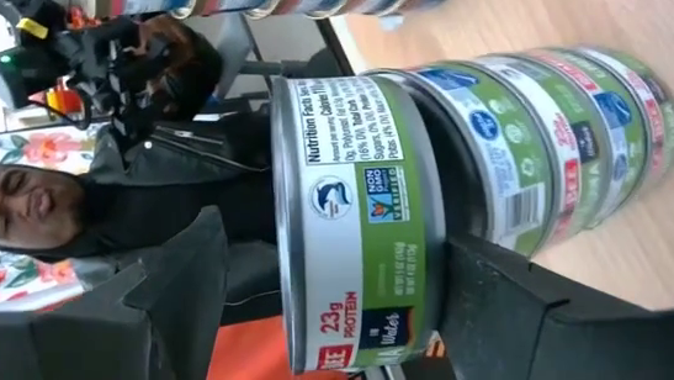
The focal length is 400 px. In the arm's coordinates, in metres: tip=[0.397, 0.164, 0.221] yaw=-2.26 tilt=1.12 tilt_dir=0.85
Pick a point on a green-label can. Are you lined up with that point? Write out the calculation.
Green-label can: at (357, 186)
Where the gripper would land if lowered vertically: (653, 147)
Offset right in the picture ≈ 0.015 m (measured in the arm's xy plane; from this camera angle, the point appears left of the landing spot)
Offset up in the picture ≈ 0.018 m (measured in the arm's xy plane; from this camera angle, the point appears below the landing spot)
Picture right, in the arm's axes = (cos(yaw), sin(yaw)) = (cos(-2.26), sin(-2.26)) = (-0.636, -0.772)
Picture up, in the arm's axes = (-sin(yaw), cos(yaw)) = (0.772, -0.636)
Move = offset right × picture right + offset up × picture up = 0.015 × (-0.636, -0.772) + 0.018 × (0.772, -0.636) = (0.004, -0.023) m
Target = tip + move = (0.397, 0.164) + (0.004, -0.023) = (0.401, 0.141) m
Length of the move = √(0.004² + (-0.023)²) = 0.023 m
Lined up (within 0.02 m)? 0.023 ≥ 0.02, so no
